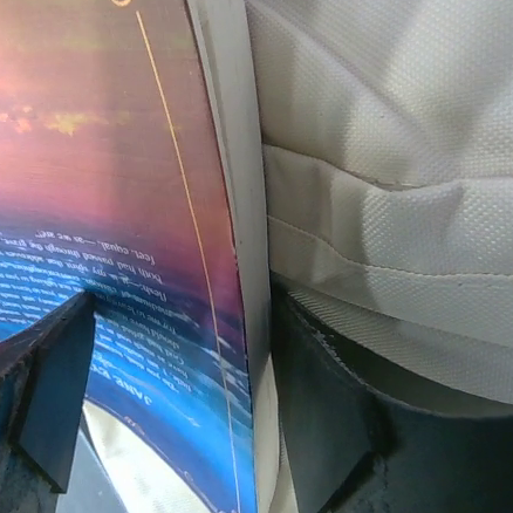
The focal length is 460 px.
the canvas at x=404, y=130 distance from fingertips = 87 mm
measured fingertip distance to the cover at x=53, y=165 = 64 mm
